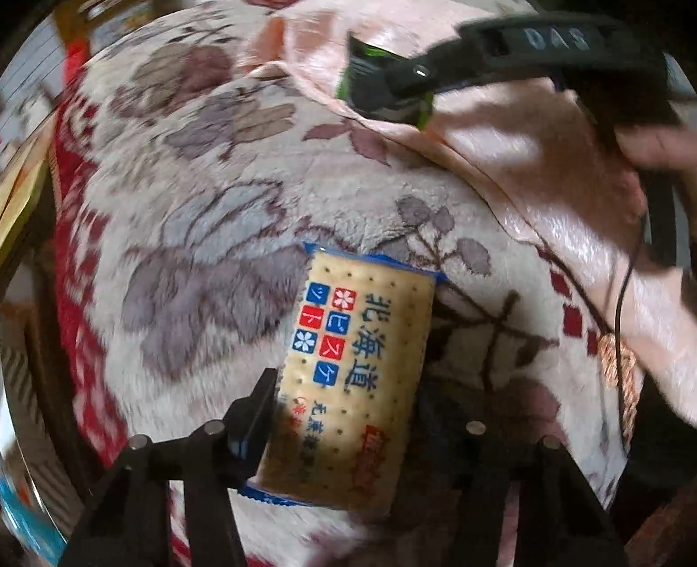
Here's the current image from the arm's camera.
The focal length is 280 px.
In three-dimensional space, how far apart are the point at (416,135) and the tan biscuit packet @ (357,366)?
7.1 in

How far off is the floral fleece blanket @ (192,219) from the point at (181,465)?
6.0 in

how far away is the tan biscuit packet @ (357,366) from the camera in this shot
4.2 in

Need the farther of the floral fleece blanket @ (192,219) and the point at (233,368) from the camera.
the floral fleece blanket @ (192,219)

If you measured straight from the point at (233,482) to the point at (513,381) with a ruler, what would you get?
5.9 in

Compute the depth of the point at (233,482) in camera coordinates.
2.3 in

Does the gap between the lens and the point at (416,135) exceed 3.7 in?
yep

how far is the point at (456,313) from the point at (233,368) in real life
4.9 in

